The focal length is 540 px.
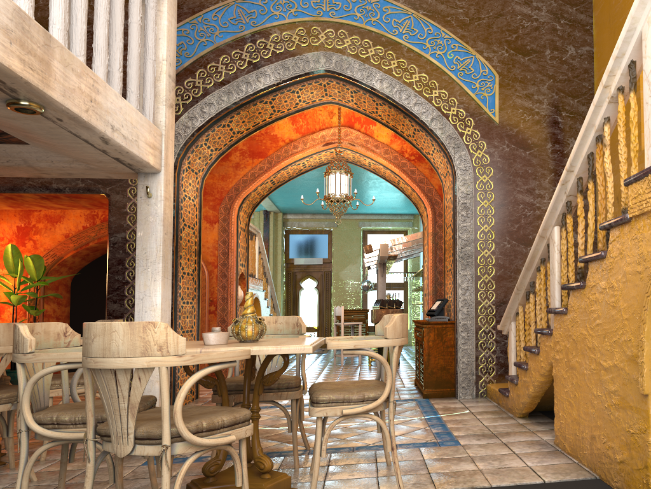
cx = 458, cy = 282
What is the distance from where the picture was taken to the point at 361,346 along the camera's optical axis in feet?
11.5

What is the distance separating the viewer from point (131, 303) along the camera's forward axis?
21.9ft

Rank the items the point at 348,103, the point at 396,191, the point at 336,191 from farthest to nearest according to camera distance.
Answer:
the point at 396,191
the point at 336,191
the point at 348,103

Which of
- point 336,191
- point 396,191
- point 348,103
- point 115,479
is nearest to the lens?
point 115,479

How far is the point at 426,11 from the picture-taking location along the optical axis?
7.49 meters

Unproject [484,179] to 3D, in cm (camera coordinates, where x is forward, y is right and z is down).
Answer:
(750, 36, -144)

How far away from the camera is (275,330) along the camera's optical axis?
4799 millimetres

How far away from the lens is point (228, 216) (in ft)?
32.7

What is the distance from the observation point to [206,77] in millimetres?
6976

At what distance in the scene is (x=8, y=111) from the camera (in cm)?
332

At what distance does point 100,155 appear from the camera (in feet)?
14.0

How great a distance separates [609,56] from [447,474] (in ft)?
19.6

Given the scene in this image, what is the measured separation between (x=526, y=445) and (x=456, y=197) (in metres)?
3.81

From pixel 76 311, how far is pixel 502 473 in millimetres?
9855

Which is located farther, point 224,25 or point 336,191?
point 336,191

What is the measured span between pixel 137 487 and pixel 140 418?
1.35m

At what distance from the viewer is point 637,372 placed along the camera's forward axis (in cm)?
326

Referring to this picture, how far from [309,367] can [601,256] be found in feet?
30.6

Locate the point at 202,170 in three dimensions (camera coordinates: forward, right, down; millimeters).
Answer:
(7736, -3651, -1603)

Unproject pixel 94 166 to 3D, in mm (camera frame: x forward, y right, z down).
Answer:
(4580, -3076, -987)

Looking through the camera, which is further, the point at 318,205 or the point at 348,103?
the point at 318,205

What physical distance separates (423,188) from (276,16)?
4.20 m
